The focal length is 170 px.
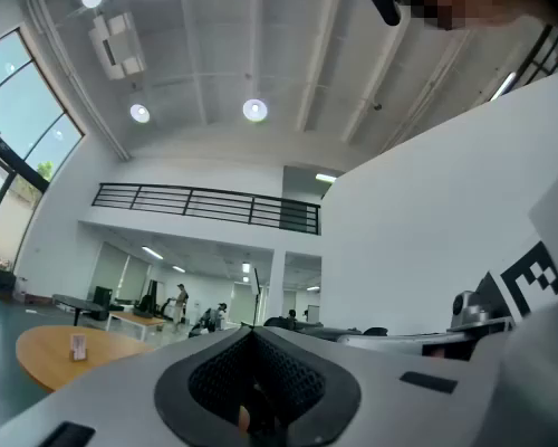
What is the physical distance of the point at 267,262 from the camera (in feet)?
15.254

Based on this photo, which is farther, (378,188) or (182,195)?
(182,195)

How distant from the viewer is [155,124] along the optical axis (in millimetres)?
3982

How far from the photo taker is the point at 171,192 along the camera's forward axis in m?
3.429

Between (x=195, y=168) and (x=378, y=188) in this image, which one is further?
(x=195, y=168)

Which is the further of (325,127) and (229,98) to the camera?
(325,127)

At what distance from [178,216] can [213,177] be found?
4.417 feet

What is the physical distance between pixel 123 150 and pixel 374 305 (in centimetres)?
646.1

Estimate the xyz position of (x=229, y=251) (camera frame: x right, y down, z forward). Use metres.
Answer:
(-1.270, 0.724, 4.165)

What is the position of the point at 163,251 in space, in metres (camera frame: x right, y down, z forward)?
(-3.672, 0.834, 4.575)

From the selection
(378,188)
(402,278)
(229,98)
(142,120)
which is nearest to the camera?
(402,278)

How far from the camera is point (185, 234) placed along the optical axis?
2.905 meters

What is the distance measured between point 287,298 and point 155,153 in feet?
22.719

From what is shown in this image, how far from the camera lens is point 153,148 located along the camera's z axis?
386.2cm

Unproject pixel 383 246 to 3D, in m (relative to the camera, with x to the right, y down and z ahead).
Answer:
(1.191, 0.228, 1.812)

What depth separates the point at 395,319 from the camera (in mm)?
1368

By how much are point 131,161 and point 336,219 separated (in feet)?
18.161

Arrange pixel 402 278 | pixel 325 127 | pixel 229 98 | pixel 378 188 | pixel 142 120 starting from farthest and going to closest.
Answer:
1. pixel 325 127
2. pixel 229 98
3. pixel 142 120
4. pixel 378 188
5. pixel 402 278

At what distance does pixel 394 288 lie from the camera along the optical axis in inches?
59.37

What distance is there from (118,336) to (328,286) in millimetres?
2856

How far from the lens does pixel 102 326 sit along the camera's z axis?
232.4cm

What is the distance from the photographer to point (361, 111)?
4004 mm

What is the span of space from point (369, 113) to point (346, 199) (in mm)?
3310
